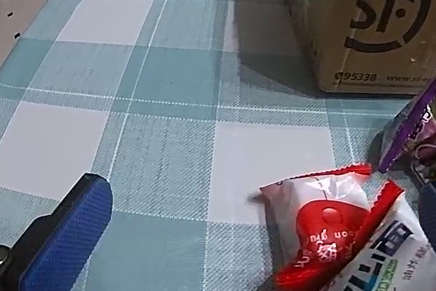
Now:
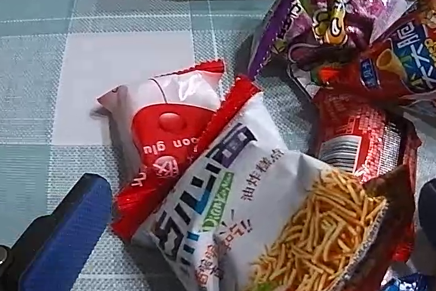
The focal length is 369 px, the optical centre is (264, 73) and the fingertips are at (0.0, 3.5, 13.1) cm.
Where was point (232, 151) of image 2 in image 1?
[394, 243]
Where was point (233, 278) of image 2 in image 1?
out of view
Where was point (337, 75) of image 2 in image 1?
out of view
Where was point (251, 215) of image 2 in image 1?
out of view
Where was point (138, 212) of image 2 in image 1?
[301, 289]
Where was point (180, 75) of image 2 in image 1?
[336, 176]
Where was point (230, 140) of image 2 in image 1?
[391, 234]
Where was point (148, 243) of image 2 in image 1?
out of view
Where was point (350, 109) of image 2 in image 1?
out of view
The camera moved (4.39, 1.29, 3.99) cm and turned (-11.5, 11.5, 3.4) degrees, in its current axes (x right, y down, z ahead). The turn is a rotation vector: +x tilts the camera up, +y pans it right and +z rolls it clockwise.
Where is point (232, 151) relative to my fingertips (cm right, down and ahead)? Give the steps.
Same point in image 1: (394, 243)
Lens distortion: too large to triangulate
Depth by eye: about 13.3 cm
Right of the camera = (x - centre x) * depth / focal length = (232 - 264) * 13.3 / 369 = -1.2 cm
Down from the camera = (y - centre y) * depth / focal length = (151 - 73) * 13.3 / 369 = 2.8 cm
From the fingertips = (right, down, depth) - fingertips = (-1.2, 2.8, 13.3) - (0.0, 3.5, 13.1) = (-1.2, -0.7, 0.2) cm
Between the fingers? yes
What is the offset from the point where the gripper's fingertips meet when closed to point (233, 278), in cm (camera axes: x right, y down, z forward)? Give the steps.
Same point in image 1: out of view, so can't triangulate
Depth by eye: about 11.1 cm
Right of the camera: about -1.1 cm
Down from the camera: about 7.0 cm
From the fingertips = (right, down, depth) - fingertips = (-1.1, 7.0, 11.1) - (0.0, 3.5, 13.1) = (-1.1, 3.5, -2.0) cm
Between the fingers? no
